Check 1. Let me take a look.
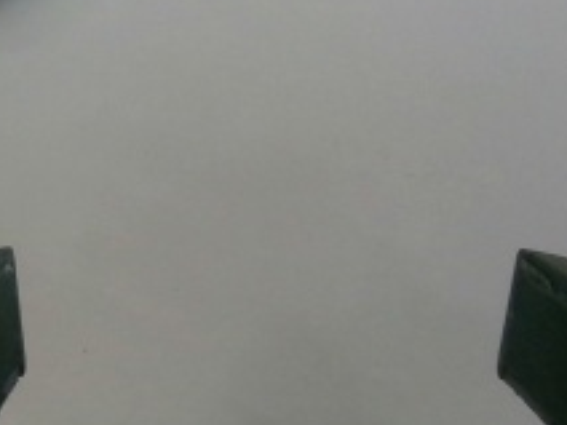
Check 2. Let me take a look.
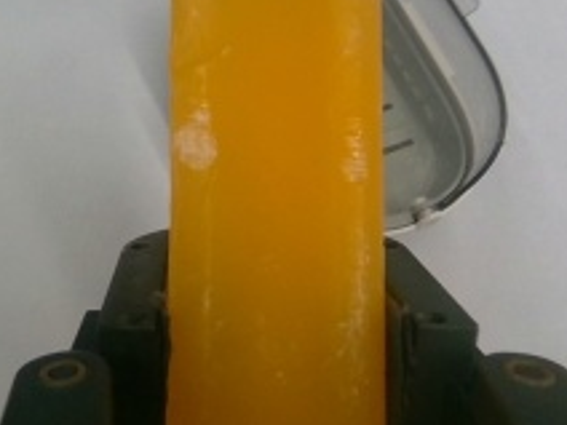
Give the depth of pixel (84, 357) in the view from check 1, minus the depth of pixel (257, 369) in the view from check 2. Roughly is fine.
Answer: 82 mm
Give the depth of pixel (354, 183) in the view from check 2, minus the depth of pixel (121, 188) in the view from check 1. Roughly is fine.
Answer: -115 mm
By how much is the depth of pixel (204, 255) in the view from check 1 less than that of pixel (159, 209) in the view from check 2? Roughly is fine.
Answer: 53 mm
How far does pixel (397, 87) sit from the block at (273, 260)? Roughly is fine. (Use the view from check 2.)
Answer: 174 mm
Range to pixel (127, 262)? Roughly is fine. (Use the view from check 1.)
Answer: 178 mm
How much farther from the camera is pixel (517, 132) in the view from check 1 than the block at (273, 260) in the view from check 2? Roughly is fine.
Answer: 146 mm
